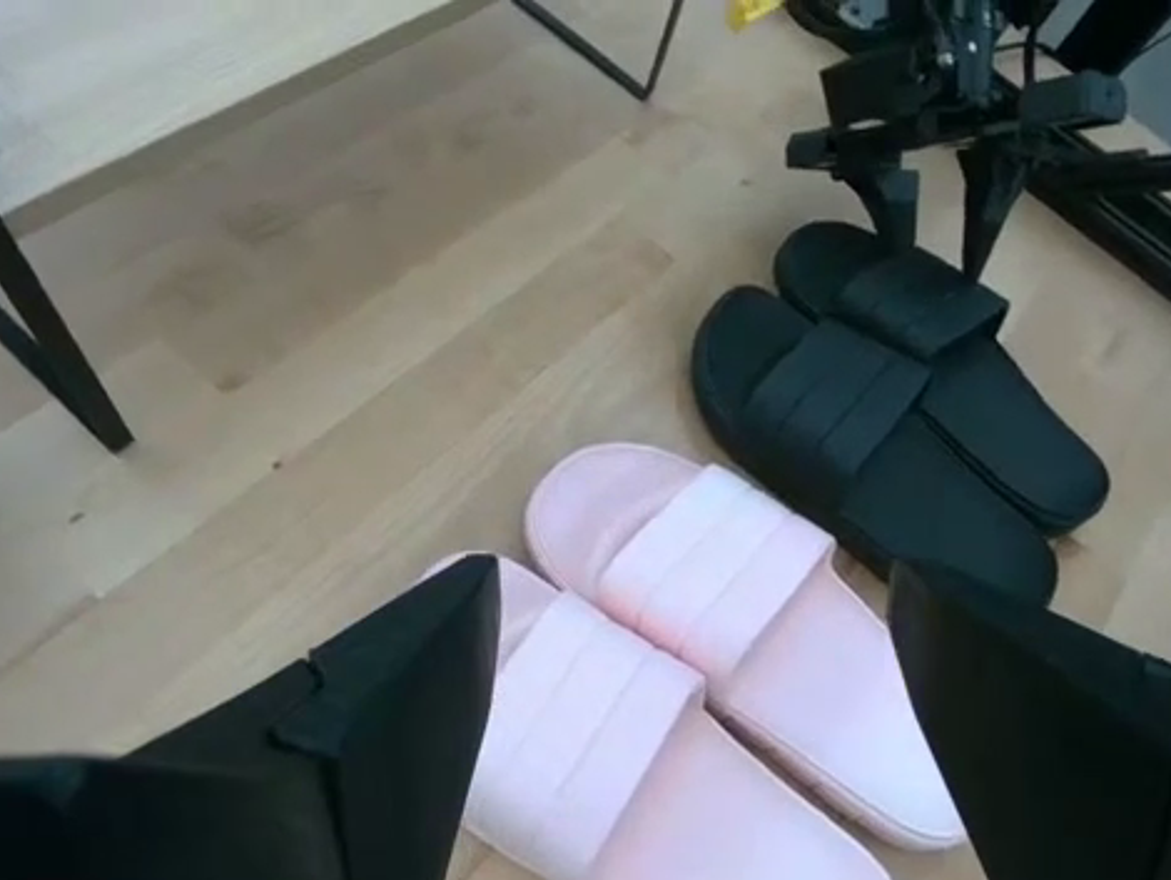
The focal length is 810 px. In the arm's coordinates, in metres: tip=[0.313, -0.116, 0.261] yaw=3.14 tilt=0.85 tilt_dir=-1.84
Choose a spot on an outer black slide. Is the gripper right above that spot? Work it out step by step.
Outer black slide: pixel (962, 412)
Where the gripper would land: (479, 773)
Gap right in the image ≈ 0.257 m
Gap up in the image ≈ 0.197 m
Image right, in the arm's axes = (cos(yaw), sin(yaw)) = (cos(3.14), sin(3.14)) = (-1.000, 0.002)
Image up, in the arm's axes = (-sin(yaw), cos(yaw)) = (-0.002, -1.000)
Move = gap right × image right + gap up × image up = 0.257 × (-1.000, 0.002) + 0.197 × (-0.002, -1.000) = (-0.257, -0.196) m
New position = tip + move = (0.313, -0.116) + (-0.257, -0.196) = (0.056, -0.312) m
Length of the move = √((-0.257)² + (-0.196)²) = 0.323 m
Lined up (within 0.02 m)? 0.323 ≥ 0.02, so no
